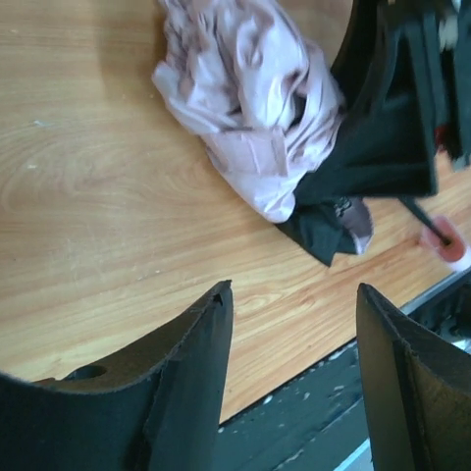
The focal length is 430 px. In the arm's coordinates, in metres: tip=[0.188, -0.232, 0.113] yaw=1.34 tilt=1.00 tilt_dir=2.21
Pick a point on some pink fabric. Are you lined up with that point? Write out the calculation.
Pink fabric: at (245, 83)
Going straight down, the gripper lands at: (148, 243)
Gap right in the image ≈ 0.011 m
Gap up in the image ≈ 0.075 m
Image right, in the arm's axes = (cos(yaw), sin(yaw)) = (cos(1.34), sin(1.34)) = (0.229, 0.973)
Image up, in the arm's axes = (-sin(yaw), cos(yaw)) = (-0.973, 0.229)
Move = gap right · image right + gap up · image up = 0.011 · (0.229, 0.973) + 0.075 · (-0.973, 0.229) = (-0.070, 0.028) m
New position = tip + move = (0.188, -0.232) + (-0.070, 0.028) = (0.118, -0.204) m
Length of the move = √((-0.070)² + 0.028²) = 0.075 m
Lined up (within 0.02 m)? 0.075 ≥ 0.02, so no
